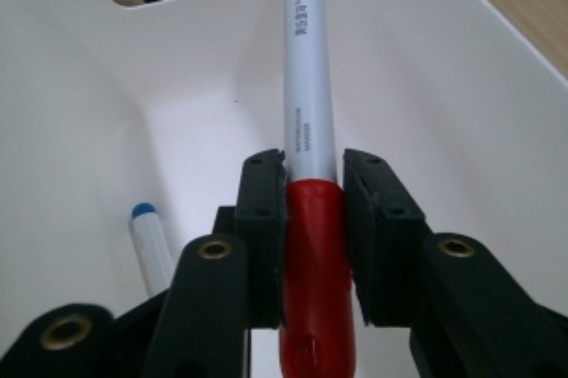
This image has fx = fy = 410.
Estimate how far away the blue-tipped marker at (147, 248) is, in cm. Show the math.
Physical size ≈ 1.6 cm
Opposite edges: (137, 252), (165, 243)
Size in the image = √((165 - 137)² + (252 - 243)²) = 29 px
Distance = focal length × physical size / size in the image = 410 × 1.6 / 29 = 22.6 cm
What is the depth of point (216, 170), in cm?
27.0
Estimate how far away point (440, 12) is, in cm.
17.5
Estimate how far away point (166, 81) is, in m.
0.274
